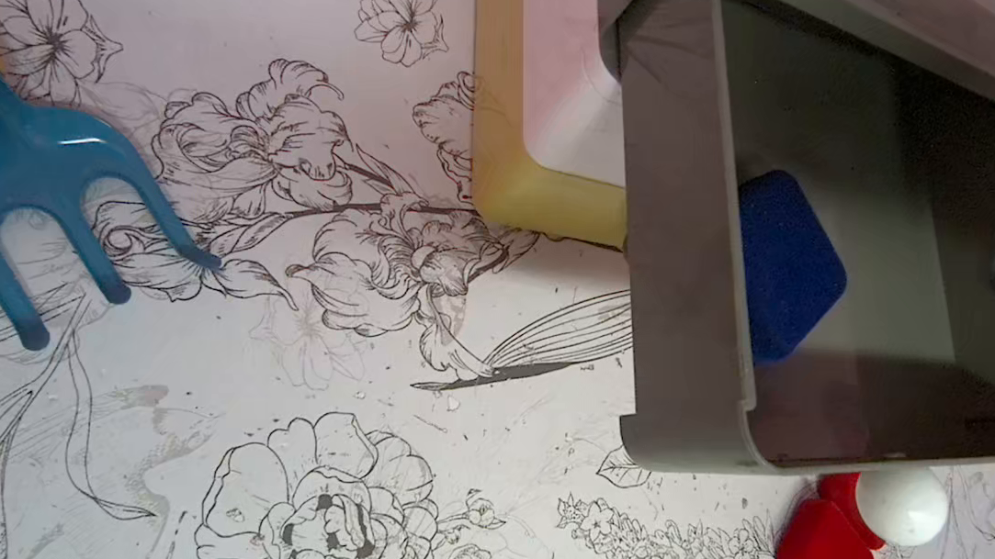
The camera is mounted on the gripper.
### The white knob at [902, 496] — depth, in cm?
21.4 cm

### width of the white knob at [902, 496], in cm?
3.0 cm

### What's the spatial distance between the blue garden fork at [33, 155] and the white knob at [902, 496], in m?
0.366 m

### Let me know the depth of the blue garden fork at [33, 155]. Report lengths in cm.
26.2 cm

